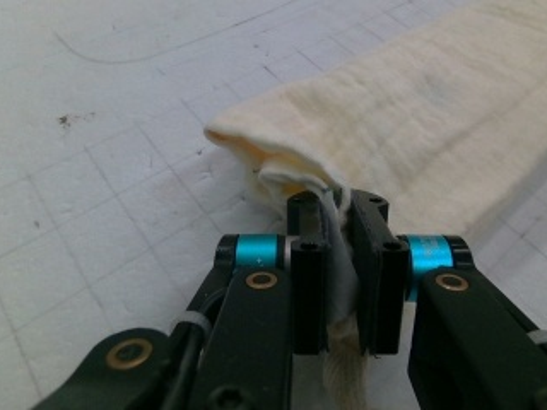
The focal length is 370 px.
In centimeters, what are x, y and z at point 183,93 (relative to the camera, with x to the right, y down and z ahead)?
(-3.6, -4.6, 15.4)

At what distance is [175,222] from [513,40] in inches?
7.47

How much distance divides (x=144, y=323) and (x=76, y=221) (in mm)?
42

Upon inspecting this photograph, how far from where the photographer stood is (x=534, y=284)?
11.3 cm

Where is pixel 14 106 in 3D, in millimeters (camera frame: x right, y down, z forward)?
(-99, -38, 148)

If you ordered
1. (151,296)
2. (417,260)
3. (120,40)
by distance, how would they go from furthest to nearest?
(120,40), (151,296), (417,260)

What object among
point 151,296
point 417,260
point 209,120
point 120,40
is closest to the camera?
point 417,260

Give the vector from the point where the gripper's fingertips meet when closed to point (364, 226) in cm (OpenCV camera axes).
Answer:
(0.4, -0.3, -2.9)

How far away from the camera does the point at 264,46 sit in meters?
0.172

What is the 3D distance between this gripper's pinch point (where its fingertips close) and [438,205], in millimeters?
35

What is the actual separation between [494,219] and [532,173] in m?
0.031

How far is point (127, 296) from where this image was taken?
109mm

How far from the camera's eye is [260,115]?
0.109 m

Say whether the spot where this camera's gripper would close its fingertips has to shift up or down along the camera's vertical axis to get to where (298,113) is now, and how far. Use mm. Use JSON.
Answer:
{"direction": "up", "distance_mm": 37}

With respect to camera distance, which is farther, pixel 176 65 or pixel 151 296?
pixel 176 65

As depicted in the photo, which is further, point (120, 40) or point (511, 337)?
point (120, 40)

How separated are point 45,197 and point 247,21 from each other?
12.0cm

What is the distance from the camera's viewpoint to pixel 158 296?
0.109 meters

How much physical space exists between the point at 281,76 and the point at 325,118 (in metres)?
0.048

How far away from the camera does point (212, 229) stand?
0.121 metres

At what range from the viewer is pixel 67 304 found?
0.108 m

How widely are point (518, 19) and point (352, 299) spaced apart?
198mm

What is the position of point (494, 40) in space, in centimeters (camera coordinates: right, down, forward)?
(11.3, -8.4, 18.1)

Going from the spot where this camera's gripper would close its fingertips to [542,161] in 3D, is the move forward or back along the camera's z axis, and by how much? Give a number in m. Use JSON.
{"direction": "forward", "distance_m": 0.027}

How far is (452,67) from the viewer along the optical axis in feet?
0.549

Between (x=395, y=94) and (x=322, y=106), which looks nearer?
(x=322, y=106)

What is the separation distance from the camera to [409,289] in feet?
0.251
